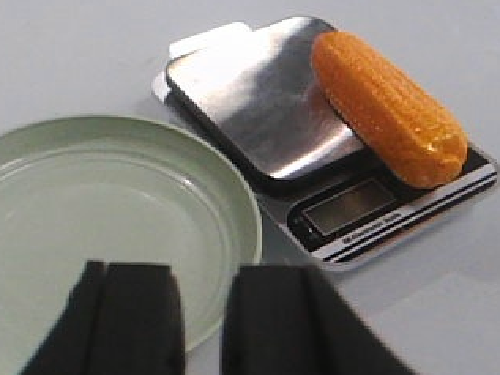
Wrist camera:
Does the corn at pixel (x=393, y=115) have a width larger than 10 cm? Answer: No.
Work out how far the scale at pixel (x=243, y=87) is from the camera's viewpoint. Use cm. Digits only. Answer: 50.8
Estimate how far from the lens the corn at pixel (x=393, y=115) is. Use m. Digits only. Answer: 0.439
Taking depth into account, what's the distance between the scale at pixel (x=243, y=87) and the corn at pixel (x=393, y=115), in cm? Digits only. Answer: 10.9
